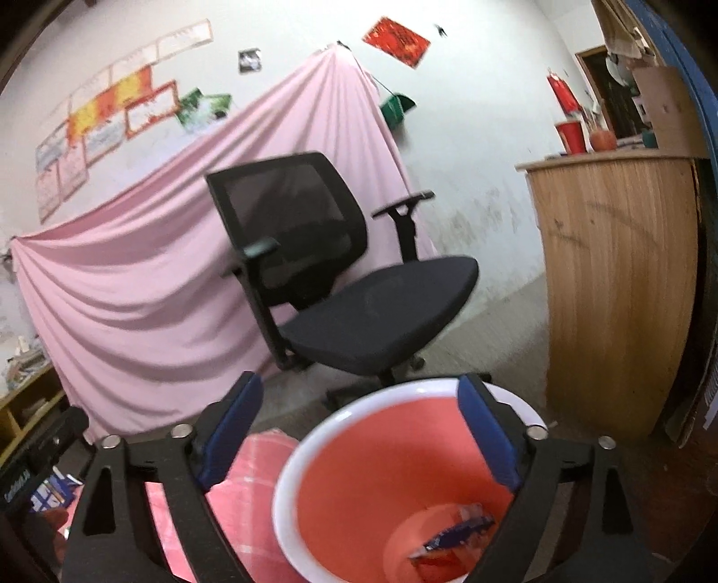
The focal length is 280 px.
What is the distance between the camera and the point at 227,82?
795mm

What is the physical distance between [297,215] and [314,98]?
570 mm

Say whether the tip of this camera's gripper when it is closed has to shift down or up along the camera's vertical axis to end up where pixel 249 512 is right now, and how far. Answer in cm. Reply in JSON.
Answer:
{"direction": "down", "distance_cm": 17.6}

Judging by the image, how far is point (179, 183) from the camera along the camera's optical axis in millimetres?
792

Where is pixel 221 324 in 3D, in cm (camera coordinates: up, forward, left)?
(-9.2, 92.8, 49.9)

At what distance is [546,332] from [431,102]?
1220mm

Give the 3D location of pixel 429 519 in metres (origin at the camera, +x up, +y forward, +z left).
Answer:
(-0.381, 0.352, -0.127)

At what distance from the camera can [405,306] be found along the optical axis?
534 millimetres

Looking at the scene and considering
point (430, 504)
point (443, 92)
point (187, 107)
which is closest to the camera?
point (430, 504)

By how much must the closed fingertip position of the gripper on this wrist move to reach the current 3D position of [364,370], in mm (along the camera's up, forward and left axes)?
(-75, 298, -12)

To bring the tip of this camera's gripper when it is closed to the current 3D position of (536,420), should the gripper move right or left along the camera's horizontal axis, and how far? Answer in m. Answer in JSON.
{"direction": "right", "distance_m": 0.168}

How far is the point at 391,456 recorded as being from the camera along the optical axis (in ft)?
1.06

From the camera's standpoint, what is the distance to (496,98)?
1.17 m

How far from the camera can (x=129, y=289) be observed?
0.79 m

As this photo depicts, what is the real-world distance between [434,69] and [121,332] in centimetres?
191.6

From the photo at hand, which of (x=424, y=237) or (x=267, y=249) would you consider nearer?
(x=267, y=249)

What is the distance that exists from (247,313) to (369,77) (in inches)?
44.08

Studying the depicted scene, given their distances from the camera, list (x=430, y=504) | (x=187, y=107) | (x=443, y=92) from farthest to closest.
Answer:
(x=443, y=92) → (x=187, y=107) → (x=430, y=504)

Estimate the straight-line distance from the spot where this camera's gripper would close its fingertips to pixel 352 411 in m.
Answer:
0.23

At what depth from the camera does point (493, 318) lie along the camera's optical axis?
4.197 ft

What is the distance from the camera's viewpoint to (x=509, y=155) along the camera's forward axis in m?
1.26

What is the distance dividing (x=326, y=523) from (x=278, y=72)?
4.620 feet

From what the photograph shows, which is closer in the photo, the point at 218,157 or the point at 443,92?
the point at 218,157

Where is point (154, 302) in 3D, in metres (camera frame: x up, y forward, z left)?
(-0.013, 0.815, 0.740)

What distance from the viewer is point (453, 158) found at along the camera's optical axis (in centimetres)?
115.6

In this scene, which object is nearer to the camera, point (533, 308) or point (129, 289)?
point (129, 289)

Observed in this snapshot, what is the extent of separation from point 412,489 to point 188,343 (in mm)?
905
